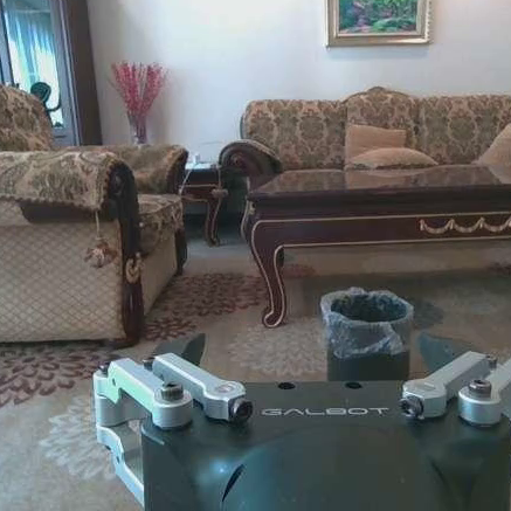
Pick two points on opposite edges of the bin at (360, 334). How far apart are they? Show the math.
Actual size ≈ 20.4 cm
Edge pixels: (325, 334), (409, 334)
Size in the image = 409 - 325 = 84 px
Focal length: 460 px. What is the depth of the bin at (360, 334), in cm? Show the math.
Distance from the camera = focal length · actual size / size in the image = 460 · 20.4 / 84 = 111.7 cm
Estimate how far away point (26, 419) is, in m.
1.20
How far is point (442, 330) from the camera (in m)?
1.66
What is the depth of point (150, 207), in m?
1.78
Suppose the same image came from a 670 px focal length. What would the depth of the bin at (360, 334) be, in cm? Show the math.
Distance from the camera = focal length · actual size / size in the image = 670 · 20.4 / 84 = 162.7 cm
